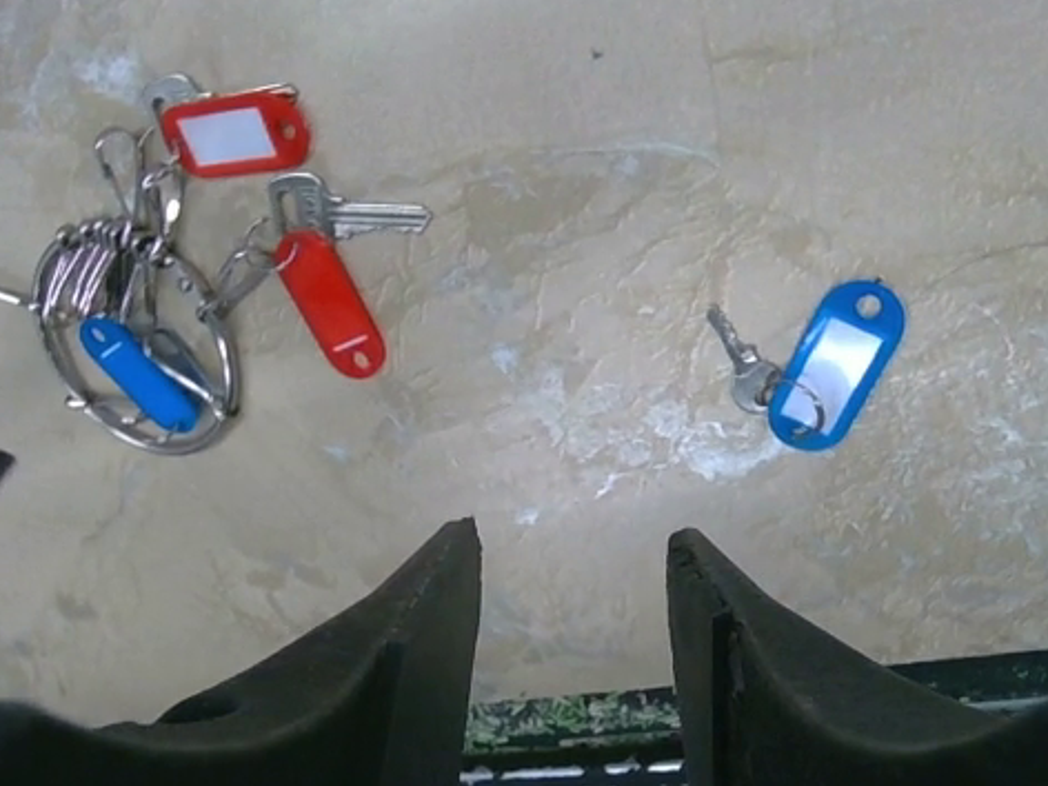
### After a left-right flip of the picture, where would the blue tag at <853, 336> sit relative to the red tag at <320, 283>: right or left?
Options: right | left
left

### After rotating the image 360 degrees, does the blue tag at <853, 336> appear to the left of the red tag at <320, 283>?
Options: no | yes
no

